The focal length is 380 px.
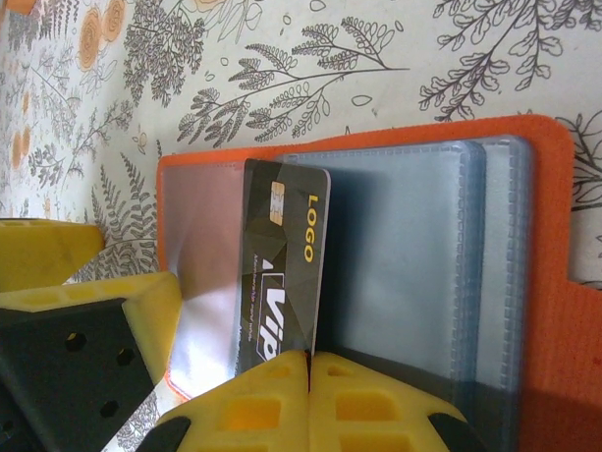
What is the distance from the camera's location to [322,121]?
0.377 ft

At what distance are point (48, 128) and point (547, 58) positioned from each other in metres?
0.358

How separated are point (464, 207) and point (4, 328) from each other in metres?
0.116

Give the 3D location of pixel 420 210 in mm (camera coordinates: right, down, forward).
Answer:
(25, -3, 78)

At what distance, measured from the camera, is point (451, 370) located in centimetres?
7.4

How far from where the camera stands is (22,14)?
376 mm

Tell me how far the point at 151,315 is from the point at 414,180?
10.1 cm

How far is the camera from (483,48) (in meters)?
0.083

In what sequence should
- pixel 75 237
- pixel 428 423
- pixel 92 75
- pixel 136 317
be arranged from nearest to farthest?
pixel 428 423 → pixel 136 317 → pixel 75 237 → pixel 92 75

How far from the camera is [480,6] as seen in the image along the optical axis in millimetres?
84

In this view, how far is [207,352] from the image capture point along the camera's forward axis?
0.146 m

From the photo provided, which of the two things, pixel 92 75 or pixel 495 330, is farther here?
pixel 92 75

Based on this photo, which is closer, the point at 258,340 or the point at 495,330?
the point at 495,330

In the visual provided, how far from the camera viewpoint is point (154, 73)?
0.190 meters

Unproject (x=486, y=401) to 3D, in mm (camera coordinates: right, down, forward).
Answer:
(36, 34, 73)

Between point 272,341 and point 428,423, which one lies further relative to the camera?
point 272,341

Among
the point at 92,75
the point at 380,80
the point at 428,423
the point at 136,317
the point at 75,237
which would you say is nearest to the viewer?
the point at 428,423

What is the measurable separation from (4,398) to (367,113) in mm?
128

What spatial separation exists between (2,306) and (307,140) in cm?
10.2

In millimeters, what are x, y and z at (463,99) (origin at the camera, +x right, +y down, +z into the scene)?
(37, -29, 86)

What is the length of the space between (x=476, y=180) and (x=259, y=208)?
5.9 centimetres

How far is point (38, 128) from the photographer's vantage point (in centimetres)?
34.0

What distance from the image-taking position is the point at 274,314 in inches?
4.15
